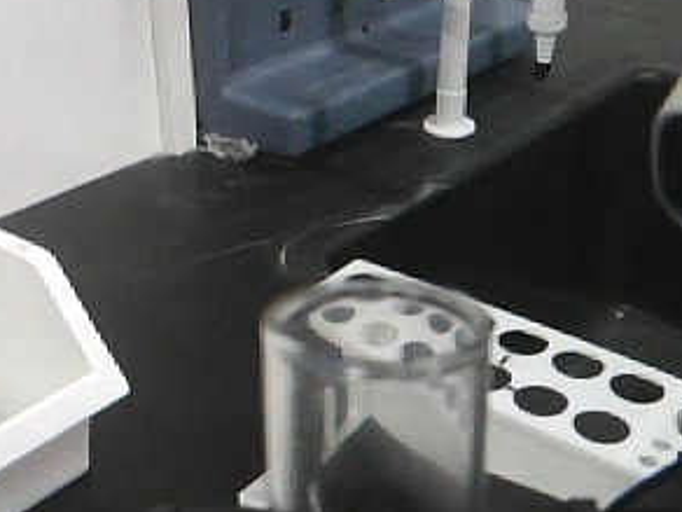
### I'd like to know which is nearer the camera: pixel [17, 365] or pixel [650, 326].
pixel [17, 365]

### Out of pixel [328, 36] and pixel [43, 216], which one is the farther away?
pixel [328, 36]

### which one closer to camera, pixel [395, 433] or pixel [159, 234]?
pixel [395, 433]

### what is distance between pixel [328, 36] and pixel [216, 87]
around 14.2 cm

### What distance is there between pixel [17, 365] and pixel [395, 433]?
around 52.8 cm

### Let me know whether pixel [216, 87] is farther from the camera than 57 cm.
yes

